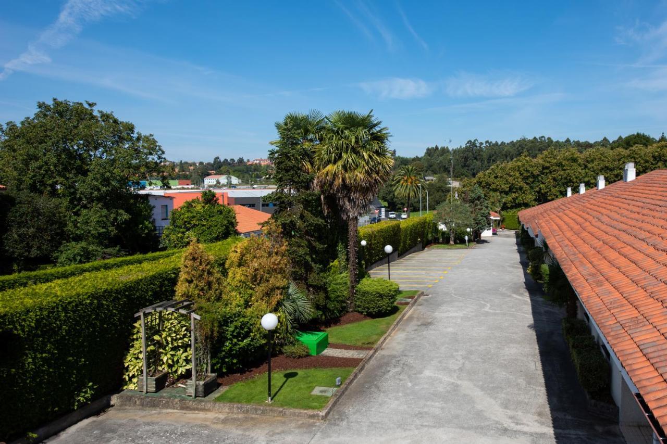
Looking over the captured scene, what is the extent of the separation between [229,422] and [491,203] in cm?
6656

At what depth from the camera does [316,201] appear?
19281 millimetres

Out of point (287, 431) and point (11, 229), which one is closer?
point (287, 431)

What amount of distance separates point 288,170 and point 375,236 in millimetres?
16127

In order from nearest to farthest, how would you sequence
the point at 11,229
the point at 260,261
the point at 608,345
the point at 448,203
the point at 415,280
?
the point at 608,345
the point at 260,261
the point at 11,229
the point at 415,280
the point at 448,203

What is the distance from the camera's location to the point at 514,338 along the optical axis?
16.7 meters

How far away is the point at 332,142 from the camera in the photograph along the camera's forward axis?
18.4 meters

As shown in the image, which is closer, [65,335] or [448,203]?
[65,335]

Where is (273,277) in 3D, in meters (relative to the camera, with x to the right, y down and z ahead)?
(-1.78, 1.67, 14.16)

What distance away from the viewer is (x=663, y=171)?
20234 mm

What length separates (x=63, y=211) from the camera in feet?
83.2

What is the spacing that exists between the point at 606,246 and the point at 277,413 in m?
8.62

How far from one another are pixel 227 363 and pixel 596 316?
9.34 m

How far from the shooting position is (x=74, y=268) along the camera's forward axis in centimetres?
1652

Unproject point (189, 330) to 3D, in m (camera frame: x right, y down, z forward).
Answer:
(-3.78, 2.87, 12.47)

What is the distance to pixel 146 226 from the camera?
31094mm

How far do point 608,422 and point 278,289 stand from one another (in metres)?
8.96

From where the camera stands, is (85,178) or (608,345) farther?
(85,178)

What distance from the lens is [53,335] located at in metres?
10.1

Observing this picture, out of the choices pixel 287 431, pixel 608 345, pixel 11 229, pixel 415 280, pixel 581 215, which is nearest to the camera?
pixel 608 345

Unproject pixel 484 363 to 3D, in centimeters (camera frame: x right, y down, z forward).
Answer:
(454, 425, 1425)

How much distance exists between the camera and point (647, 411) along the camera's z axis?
673cm

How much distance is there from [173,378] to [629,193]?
17227mm
